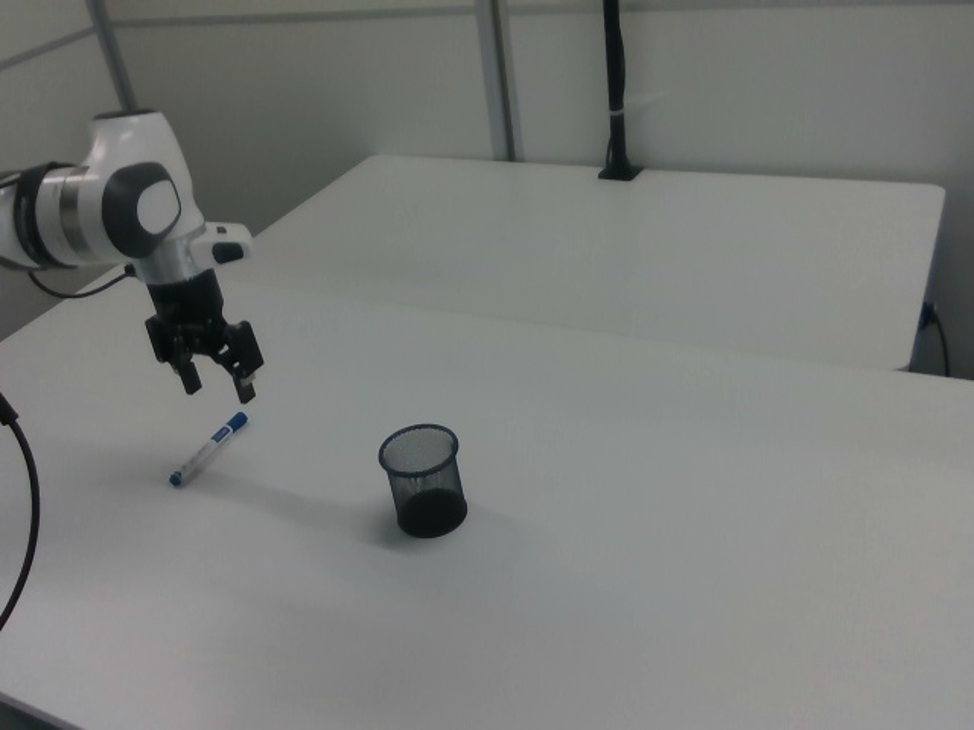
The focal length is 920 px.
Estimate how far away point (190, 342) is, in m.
1.09
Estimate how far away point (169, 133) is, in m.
0.97
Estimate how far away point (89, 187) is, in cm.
87.9
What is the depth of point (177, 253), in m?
1.00
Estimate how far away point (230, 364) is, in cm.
107.7
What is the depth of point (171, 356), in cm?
112.8
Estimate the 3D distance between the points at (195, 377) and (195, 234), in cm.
21.7
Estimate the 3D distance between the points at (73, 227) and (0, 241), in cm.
7.3
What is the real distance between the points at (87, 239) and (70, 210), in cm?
3.0
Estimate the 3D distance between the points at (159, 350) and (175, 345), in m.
0.04
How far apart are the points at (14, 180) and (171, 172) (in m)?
0.15
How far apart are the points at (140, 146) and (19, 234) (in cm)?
14.5
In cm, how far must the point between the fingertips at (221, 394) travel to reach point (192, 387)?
4.2
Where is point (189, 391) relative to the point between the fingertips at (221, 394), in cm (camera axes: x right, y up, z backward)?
-4.2, 0.3, -0.9
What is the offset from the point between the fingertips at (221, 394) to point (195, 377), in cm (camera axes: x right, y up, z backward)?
-3.7, 2.0, -1.5
